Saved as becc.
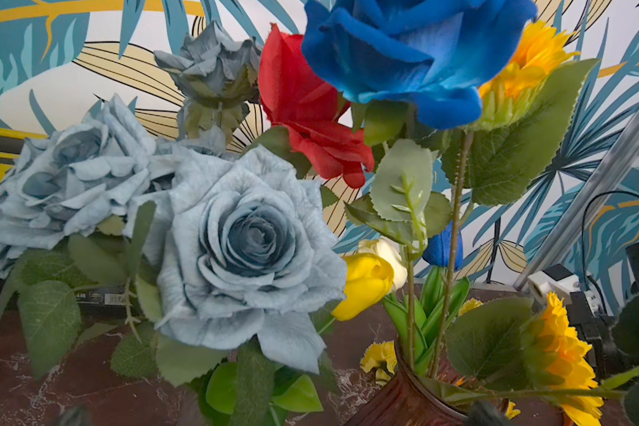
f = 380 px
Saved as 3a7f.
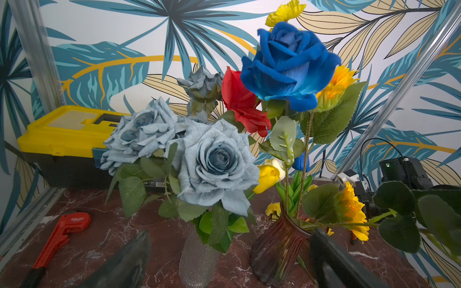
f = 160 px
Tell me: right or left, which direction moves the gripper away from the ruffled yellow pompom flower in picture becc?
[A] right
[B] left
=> [B] left
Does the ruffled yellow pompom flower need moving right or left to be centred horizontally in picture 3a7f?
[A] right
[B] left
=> [B] left
